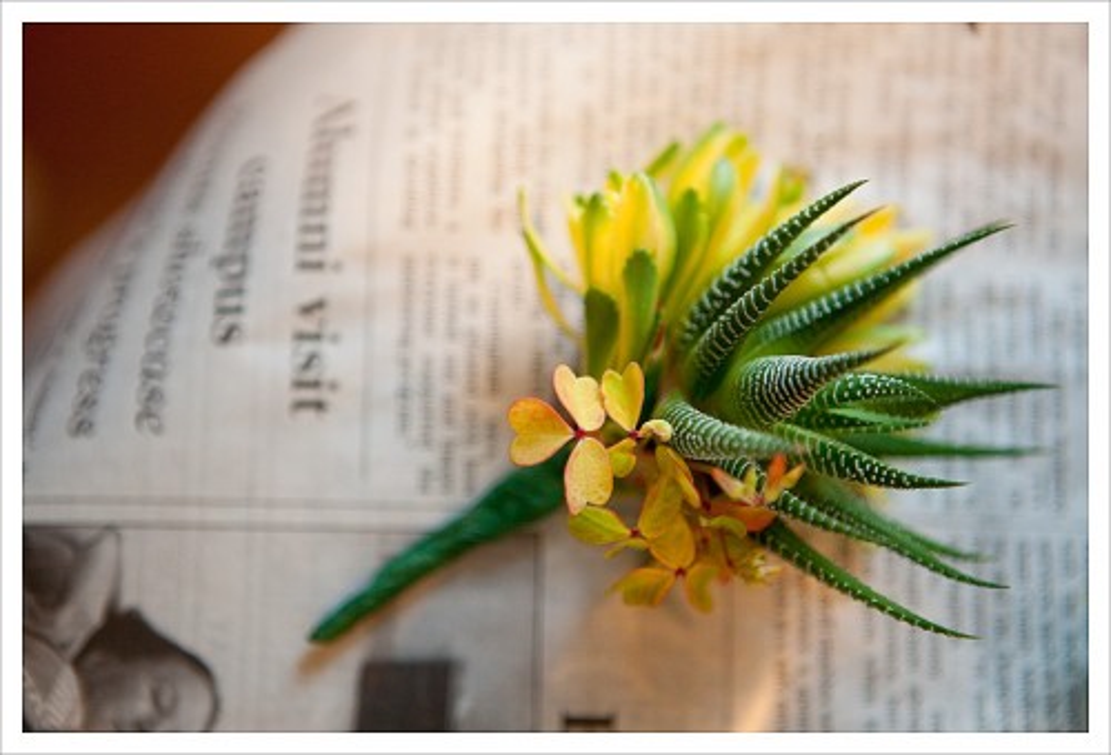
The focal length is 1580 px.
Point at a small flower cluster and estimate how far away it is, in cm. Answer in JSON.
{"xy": [665, 480], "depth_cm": 24.1}
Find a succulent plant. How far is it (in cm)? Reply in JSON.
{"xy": [721, 385], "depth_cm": 25.1}
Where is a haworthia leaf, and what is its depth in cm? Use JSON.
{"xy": [849, 300], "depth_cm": 24.4}
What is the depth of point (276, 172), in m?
0.303
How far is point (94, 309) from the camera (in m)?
0.301
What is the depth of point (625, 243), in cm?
26.4
